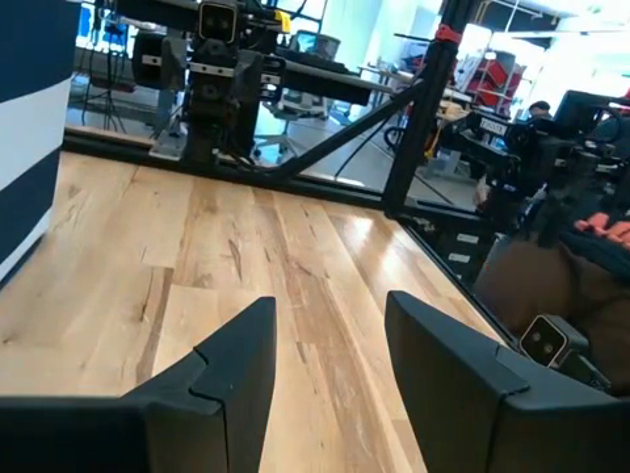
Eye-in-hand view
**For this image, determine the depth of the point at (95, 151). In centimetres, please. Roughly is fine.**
67 cm.

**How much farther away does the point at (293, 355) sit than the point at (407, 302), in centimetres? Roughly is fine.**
26 cm.

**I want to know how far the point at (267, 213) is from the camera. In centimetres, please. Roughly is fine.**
64 cm.

